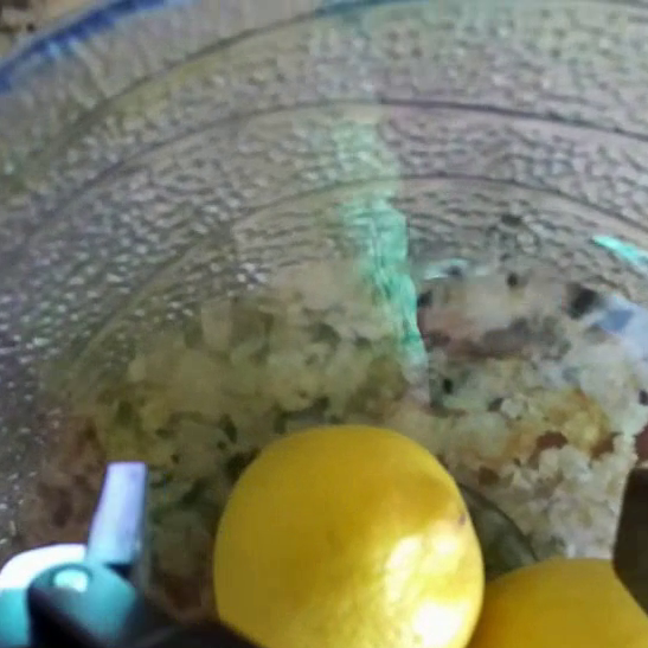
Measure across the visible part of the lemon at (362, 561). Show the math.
True size ~ 5.9 cm
Edge pixels: (240, 479), (470, 633)
Size in the image = sqrt((470 - 240)**2 + (633 - 479)**2) = 277 px
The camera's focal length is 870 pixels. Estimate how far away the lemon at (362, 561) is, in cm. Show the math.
Distance from the camera = focal length * true size / size in the image = 870 * 5.9 / 277 = 18.5 cm
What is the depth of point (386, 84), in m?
0.157
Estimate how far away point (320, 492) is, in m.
0.177
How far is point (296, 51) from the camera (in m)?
0.146
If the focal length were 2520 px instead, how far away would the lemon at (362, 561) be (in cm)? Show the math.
Distance from the camera = focal length * true size / size in the image = 2520 * 5.9 / 277 = 53.7 cm
